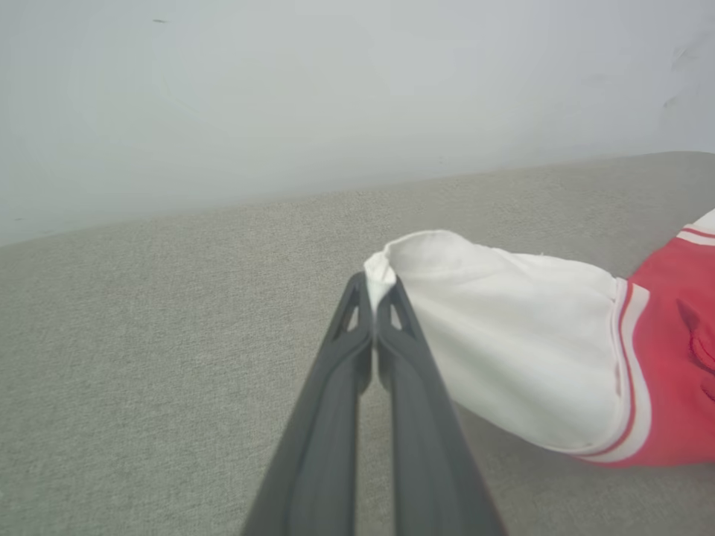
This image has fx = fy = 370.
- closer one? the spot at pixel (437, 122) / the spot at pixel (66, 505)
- the spot at pixel (66, 505)
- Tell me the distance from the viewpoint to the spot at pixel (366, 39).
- 465 millimeters
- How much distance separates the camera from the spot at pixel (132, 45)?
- 422 millimeters
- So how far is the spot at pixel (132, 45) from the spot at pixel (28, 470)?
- 433 millimeters
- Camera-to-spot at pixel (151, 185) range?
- 537 millimeters
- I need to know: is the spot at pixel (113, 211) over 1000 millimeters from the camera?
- nope
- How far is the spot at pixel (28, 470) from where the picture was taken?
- 218 millimeters
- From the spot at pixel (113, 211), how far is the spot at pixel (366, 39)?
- 434 millimeters
